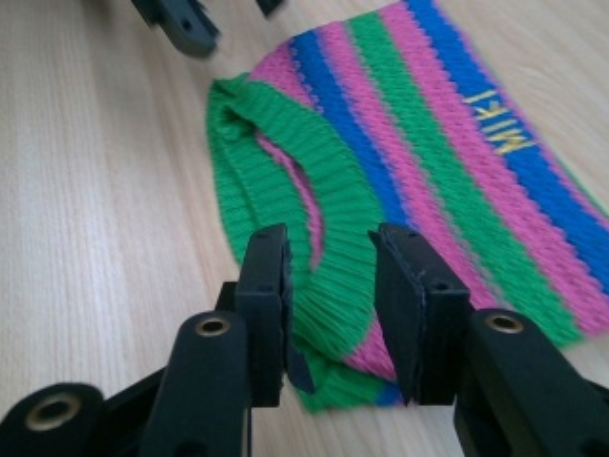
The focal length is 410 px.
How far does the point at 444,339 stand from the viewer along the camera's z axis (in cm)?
7.1

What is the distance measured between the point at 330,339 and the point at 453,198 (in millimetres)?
78

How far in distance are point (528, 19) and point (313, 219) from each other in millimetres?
199

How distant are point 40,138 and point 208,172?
0.251ft

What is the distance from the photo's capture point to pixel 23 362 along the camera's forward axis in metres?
0.135

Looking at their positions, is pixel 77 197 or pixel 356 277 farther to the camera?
pixel 77 197

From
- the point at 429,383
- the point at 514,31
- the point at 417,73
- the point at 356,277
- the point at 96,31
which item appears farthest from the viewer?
the point at 514,31

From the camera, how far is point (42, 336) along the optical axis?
13.9cm

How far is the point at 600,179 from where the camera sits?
0.632 ft

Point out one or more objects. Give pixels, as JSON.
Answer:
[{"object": "ribbed green band", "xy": [322, 277]}]

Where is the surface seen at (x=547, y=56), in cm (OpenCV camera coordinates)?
(13.6, -9.7, 23.3)

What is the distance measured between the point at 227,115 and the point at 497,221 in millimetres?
121

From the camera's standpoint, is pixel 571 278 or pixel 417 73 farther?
pixel 417 73

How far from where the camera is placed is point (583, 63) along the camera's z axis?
233 millimetres

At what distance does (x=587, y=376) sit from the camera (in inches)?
5.81

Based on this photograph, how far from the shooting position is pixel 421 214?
0.524 ft

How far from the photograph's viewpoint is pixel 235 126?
182mm

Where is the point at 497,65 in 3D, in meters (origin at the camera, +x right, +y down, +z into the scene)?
(0.105, -0.088, 0.225)
